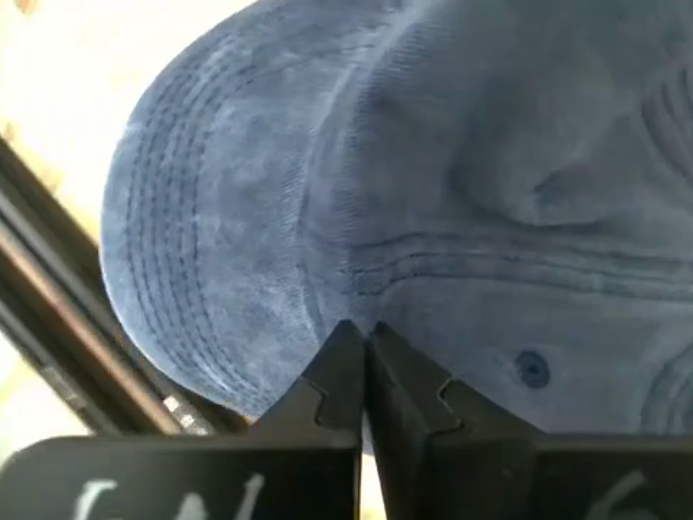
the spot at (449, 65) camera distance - 0.12 metres
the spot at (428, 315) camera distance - 0.12 metres
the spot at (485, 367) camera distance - 0.12 metres
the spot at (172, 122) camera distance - 0.12 metres
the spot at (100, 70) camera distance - 0.17 metres
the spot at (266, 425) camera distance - 0.06 metres
